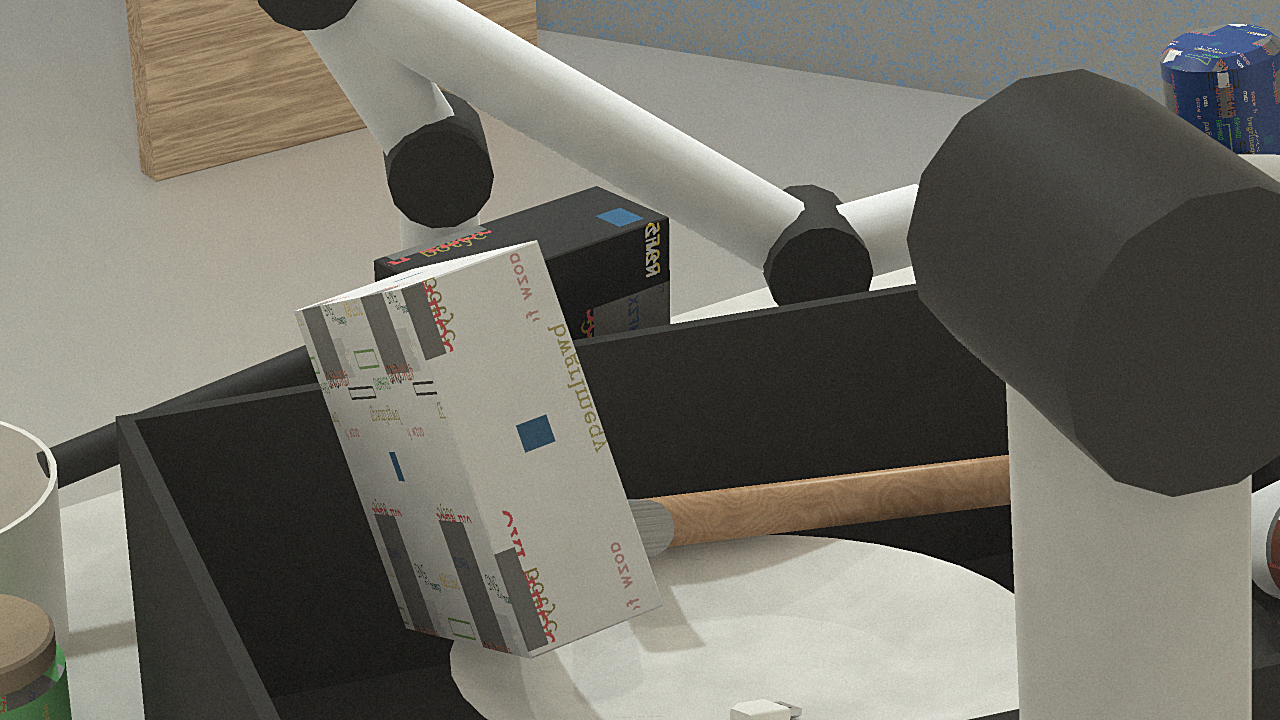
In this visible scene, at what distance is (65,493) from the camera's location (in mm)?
3404

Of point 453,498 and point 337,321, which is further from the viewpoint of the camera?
point 337,321

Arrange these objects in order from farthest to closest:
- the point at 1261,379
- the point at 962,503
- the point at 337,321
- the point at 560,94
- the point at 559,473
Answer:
1. the point at 560,94
2. the point at 962,503
3. the point at 337,321
4. the point at 559,473
5. the point at 1261,379

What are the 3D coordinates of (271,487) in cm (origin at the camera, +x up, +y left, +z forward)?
(-6.2, 18.0, 150.7)

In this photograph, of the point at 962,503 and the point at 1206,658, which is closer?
the point at 1206,658

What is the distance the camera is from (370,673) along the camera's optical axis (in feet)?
5.151

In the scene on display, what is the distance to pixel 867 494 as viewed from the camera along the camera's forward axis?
1505 mm

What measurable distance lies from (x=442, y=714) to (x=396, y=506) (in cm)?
20.9

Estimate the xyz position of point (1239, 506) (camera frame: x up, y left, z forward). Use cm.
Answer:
(-4.3, -17.5, 89.8)

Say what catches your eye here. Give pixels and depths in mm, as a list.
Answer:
- box [480, 454]: 1226 mm

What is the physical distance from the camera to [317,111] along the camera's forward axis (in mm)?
4340

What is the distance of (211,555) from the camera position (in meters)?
1.511

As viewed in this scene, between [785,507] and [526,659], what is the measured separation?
16.8cm

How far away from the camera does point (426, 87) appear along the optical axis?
1728 millimetres

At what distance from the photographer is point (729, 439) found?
1588 mm

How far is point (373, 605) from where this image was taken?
1554 mm

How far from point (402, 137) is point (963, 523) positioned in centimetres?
38.0

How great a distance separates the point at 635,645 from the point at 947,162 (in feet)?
1.875
